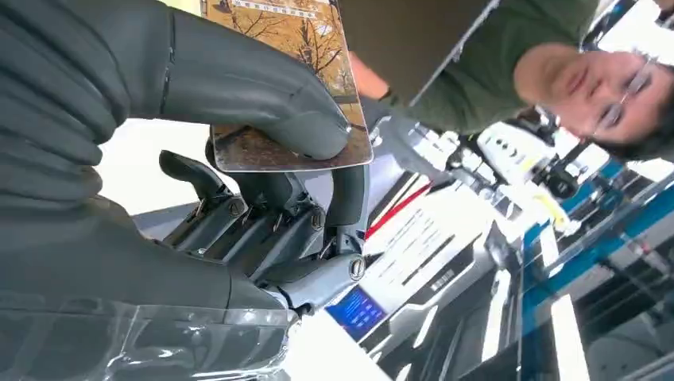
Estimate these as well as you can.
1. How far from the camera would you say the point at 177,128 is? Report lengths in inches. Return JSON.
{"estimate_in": 18.4}
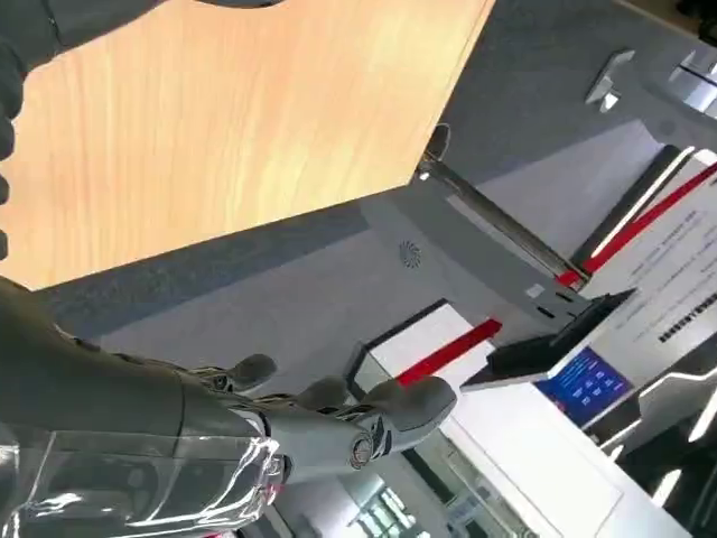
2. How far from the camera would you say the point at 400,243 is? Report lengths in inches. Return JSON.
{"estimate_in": 61.4}
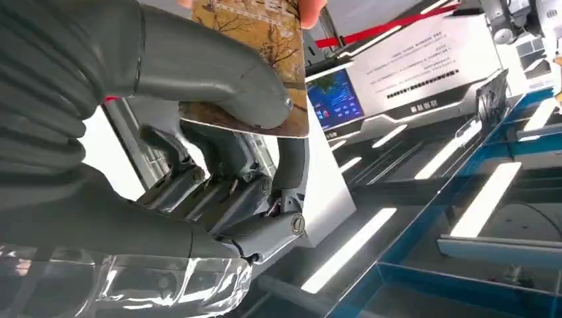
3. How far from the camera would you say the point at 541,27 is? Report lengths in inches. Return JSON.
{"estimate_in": 52.9}
